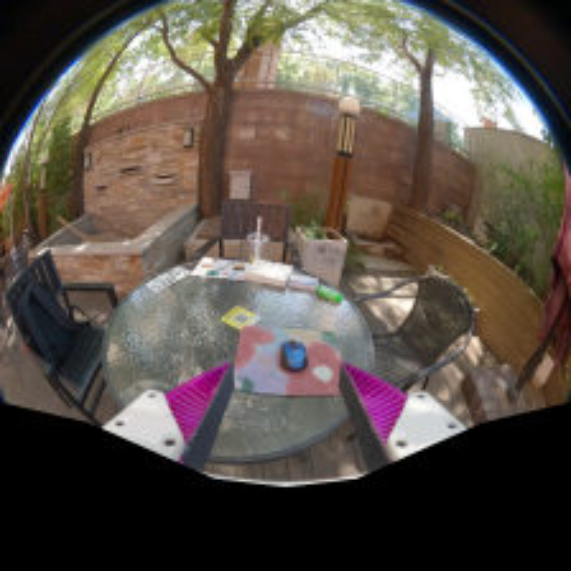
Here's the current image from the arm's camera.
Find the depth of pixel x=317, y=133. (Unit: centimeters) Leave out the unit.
292.9
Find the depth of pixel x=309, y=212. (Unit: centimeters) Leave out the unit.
330.0
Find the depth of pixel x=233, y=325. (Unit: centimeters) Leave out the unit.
59.1
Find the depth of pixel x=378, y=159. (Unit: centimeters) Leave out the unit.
318.2
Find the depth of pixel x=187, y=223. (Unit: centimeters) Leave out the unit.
271.7
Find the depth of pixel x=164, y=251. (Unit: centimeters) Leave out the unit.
206.1
